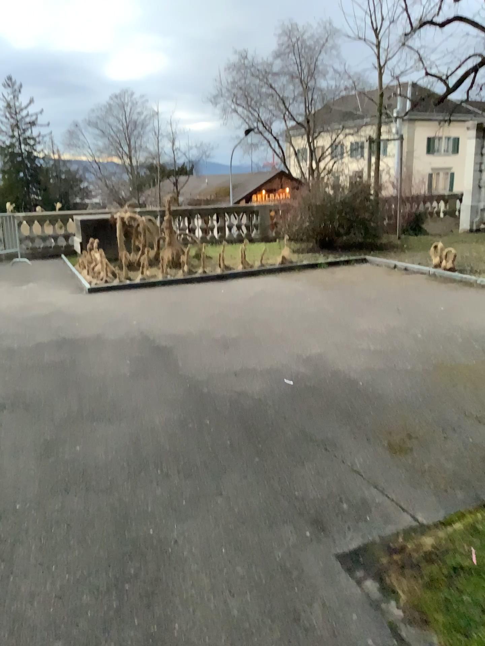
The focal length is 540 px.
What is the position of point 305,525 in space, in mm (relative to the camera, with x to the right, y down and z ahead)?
(288, 937, 2408)

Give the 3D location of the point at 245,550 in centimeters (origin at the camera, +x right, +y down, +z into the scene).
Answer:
(1, 98, 224)

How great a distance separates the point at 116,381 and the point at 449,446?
2497 mm

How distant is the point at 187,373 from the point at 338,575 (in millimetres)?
2522

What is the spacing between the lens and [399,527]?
2375 millimetres

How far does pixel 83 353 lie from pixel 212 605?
3415mm

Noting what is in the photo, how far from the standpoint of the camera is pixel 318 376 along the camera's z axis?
427cm

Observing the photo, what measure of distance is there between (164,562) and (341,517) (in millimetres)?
822

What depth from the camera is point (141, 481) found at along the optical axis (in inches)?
109

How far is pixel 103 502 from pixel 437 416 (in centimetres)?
211

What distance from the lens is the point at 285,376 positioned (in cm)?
430

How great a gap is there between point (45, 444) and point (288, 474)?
1471 mm

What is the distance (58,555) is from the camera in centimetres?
223

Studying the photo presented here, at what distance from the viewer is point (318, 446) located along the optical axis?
122 inches

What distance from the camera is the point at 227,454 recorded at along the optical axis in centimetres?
305

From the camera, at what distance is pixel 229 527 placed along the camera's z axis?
7.86 feet

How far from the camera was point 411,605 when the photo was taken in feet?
6.33

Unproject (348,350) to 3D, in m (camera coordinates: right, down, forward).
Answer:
(0.98, 0.32, 4.89)
